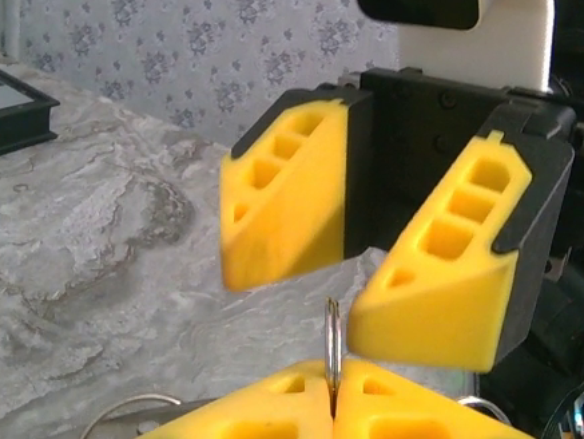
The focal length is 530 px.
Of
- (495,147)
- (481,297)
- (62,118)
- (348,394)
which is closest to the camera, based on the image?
(348,394)

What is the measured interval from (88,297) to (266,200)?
318 millimetres

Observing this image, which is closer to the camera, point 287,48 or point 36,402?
point 36,402

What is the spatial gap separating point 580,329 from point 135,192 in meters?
0.419

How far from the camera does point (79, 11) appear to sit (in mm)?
748

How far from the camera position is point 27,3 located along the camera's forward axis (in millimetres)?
764

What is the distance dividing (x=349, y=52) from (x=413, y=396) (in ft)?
2.108

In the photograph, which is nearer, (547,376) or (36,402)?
(36,402)

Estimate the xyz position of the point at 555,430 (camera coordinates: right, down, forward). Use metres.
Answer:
(0.212, 0.170, 0.415)

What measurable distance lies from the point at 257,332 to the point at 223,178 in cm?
30.2

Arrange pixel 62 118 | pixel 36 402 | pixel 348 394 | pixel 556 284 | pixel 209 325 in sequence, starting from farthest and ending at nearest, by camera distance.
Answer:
pixel 62 118, pixel 209 325, pixel 556 284, pixel 36 402, pixel 348 394

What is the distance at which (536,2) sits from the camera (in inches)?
5.66

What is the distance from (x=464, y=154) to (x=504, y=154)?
10 millimetres

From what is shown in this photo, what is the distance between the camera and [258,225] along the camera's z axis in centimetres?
13.9

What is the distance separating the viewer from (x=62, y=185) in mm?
517

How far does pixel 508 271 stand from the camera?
0.367 feet

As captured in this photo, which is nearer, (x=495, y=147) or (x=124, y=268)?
(x=495, y=147)

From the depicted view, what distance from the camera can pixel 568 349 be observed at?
356mm

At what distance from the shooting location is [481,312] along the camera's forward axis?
116 mm

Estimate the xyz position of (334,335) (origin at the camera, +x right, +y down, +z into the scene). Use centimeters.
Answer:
(0.8, 2.0, 9.3)

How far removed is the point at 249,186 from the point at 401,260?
52mm

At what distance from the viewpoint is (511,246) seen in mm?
113

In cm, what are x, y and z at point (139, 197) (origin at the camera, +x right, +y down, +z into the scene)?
(-15.3, -2.3, 53.8)
